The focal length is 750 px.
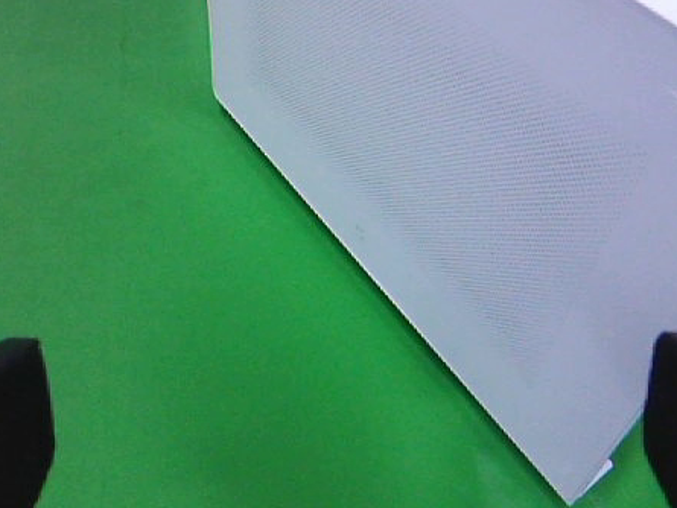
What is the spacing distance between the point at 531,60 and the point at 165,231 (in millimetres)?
284

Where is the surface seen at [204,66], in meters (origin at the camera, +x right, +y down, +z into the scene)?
(-0.101, -0.141, 0.557)

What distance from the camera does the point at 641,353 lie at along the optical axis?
263 mm

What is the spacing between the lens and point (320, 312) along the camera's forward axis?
435mm

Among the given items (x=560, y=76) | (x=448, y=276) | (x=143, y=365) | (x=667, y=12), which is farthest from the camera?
(x=143, y=365)

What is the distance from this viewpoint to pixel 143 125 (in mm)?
518

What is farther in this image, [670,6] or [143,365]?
[143,365]

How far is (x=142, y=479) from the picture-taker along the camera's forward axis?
0.375 m

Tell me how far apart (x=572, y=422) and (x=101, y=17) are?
467mm

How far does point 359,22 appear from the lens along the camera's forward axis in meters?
0.317

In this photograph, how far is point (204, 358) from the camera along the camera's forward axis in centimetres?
41.4

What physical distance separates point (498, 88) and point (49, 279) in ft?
0.964

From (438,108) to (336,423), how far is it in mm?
180

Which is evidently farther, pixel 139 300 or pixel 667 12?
pixel 139 300

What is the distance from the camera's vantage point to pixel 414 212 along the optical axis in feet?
1.153

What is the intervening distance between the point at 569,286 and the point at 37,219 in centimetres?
32.9

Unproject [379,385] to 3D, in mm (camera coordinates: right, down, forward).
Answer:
(22, 70, 410)

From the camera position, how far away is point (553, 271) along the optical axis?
284mm

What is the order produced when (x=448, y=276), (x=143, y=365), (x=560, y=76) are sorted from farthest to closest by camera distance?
(x=143, y=365) → (x=448, y=276) → (x=560, y=76)

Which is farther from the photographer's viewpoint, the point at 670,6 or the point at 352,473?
the point at 352,473

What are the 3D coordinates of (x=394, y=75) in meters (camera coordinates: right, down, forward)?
(0.024, -0.076, 0.312)

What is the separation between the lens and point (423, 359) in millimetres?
421

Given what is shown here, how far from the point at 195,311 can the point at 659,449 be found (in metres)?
0.337
